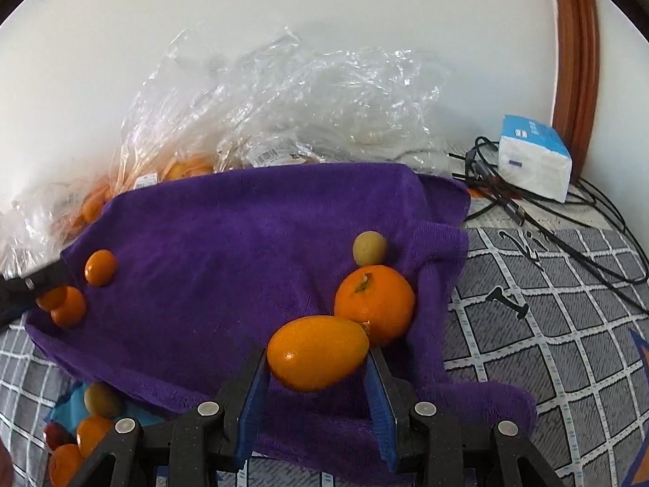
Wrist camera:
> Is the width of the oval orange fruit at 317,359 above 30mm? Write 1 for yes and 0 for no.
1
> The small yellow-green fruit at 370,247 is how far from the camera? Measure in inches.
about 6.9in
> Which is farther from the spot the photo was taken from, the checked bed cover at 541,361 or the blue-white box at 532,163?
the blue-white box
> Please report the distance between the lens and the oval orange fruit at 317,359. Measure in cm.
about 10.1cm
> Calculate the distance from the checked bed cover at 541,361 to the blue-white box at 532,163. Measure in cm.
about 22.2cm
